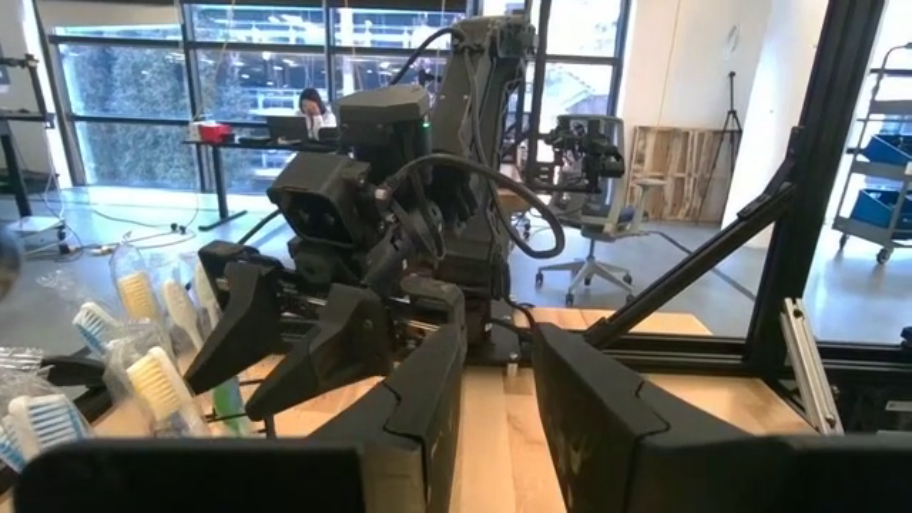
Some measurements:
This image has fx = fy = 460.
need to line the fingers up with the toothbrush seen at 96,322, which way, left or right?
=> Left.
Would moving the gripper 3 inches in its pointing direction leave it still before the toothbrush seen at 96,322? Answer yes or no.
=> Yes.
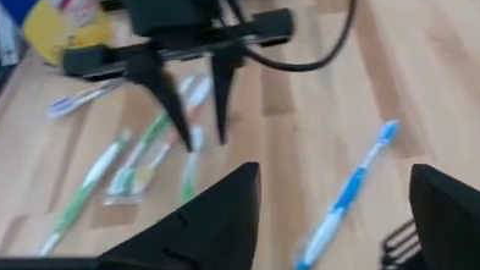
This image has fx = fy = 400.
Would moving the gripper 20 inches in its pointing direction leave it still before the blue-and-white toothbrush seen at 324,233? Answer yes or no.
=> No.
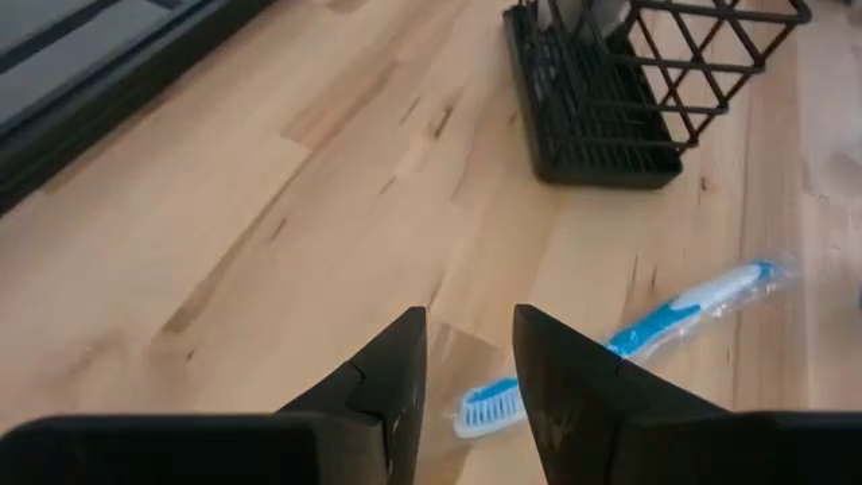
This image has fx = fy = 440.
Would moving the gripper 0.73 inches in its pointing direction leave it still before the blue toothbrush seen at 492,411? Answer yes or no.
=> Yes.
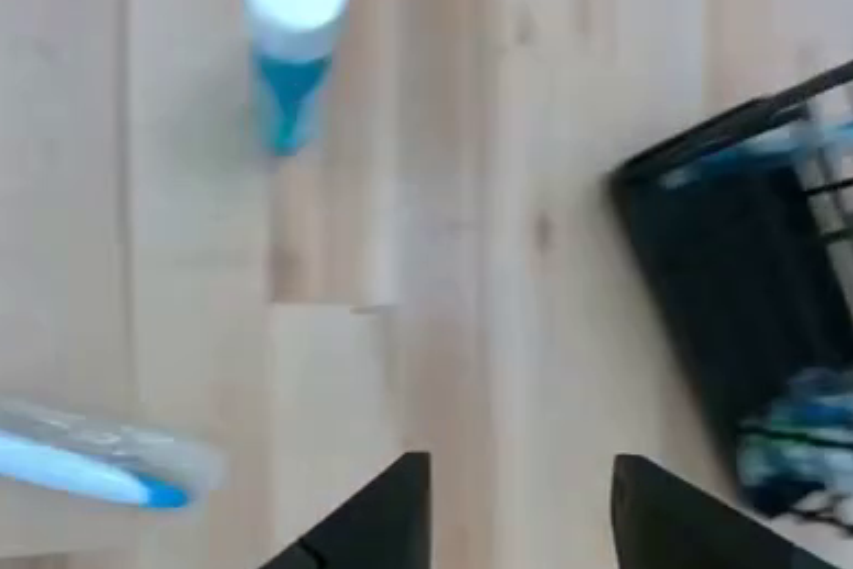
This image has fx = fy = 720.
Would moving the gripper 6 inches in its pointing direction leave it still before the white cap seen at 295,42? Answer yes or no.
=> No.
